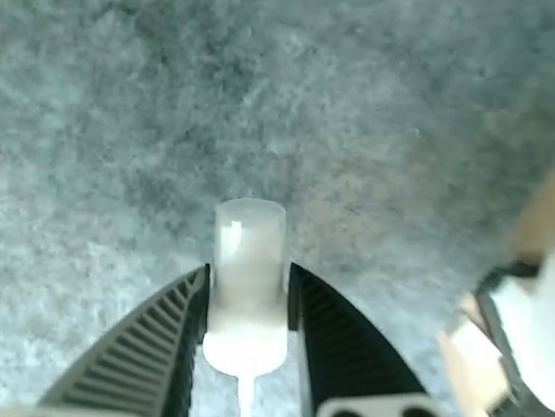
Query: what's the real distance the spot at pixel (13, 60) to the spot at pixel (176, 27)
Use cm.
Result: about 4.0 cm
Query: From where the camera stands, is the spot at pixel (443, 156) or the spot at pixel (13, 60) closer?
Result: the spot at pixel (13, 60)
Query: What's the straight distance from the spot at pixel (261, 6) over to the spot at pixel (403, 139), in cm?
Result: about 5.4 cm
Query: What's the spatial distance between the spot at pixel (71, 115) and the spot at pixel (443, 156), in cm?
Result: about 10.4 cm
